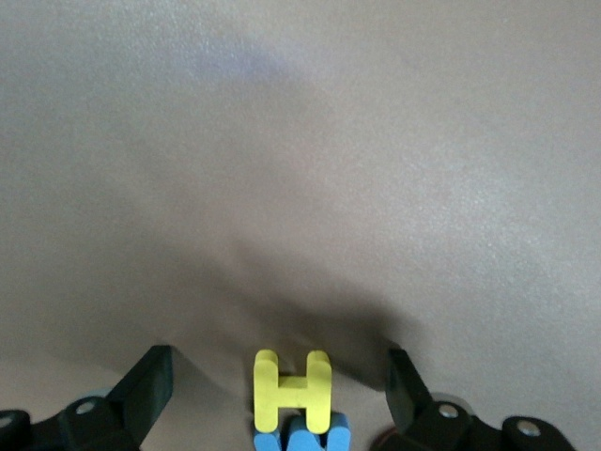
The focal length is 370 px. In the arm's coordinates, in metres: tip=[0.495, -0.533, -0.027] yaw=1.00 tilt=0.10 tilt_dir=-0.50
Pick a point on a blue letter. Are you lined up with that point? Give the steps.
Blue letter: at (299, 438)
Where the gripper would land: (280, 367)
Gap right in the image ≈ 0.008 m
Gap up in the image ≈ -0.014 m
Image right, in the arm's axes = (cos(yaw), sin(yaw)) = (cos(1.00), sin(1.00)) = (0.540, 0.841)
Image up, in the arm's axes = (-sin(yaw), cos(yaw)) = (-0.841, 0.540)
Move = gap right × image right + gap up × image up = 0.008 × (0.540, 0.841) + (-0.014) × (-0.841, 0.540) = (0.016, -0.001) m
Goal = tip + move = (0.495, -0.533) + (0.016, -0.001) = (0.511, -0.534) m
Length of the move = √(0.016² + (-0.001)²) = 0.016 m
Lined up (within 0.02 m)? 0.016 < 0.02, so yes
